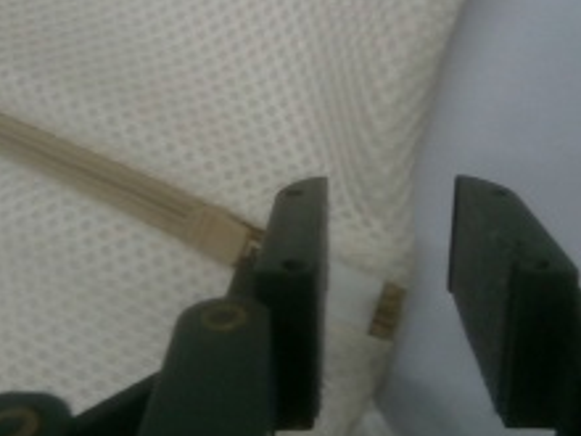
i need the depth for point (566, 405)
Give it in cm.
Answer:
6.9 cm
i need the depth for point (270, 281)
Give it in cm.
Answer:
7.6 cm
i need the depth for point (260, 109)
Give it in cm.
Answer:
14.9 cm
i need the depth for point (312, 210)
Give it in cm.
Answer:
9.2 cm
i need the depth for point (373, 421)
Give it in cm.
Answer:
14.4 cm
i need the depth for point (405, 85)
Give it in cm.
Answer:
12.7 cm
